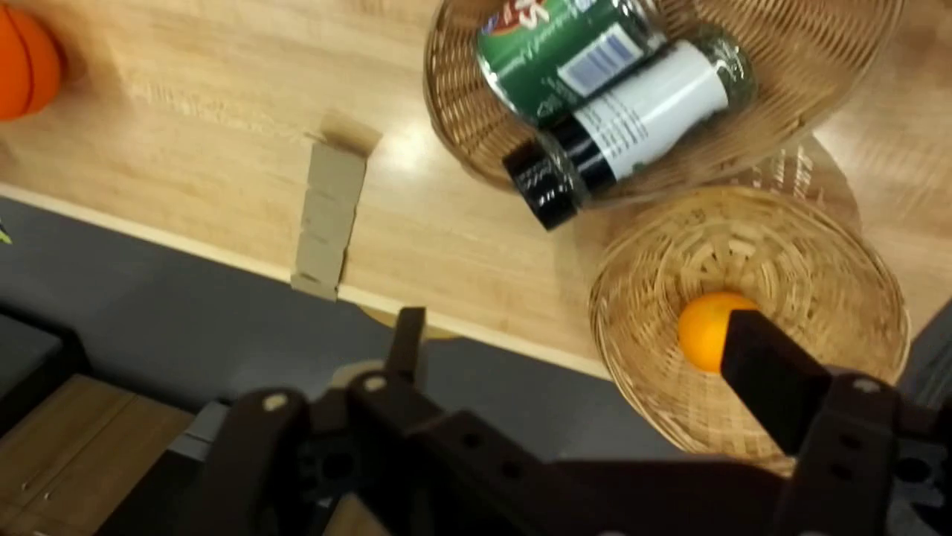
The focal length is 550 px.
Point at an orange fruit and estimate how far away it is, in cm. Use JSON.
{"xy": [705, 315], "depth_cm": 35.5}
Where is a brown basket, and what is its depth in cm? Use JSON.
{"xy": [811, 42], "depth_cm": 26.9}
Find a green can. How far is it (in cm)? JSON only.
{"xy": [560, 47], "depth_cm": 25.4}
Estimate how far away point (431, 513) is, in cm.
9.7
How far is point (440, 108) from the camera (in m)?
0.313
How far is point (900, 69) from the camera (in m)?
0.285
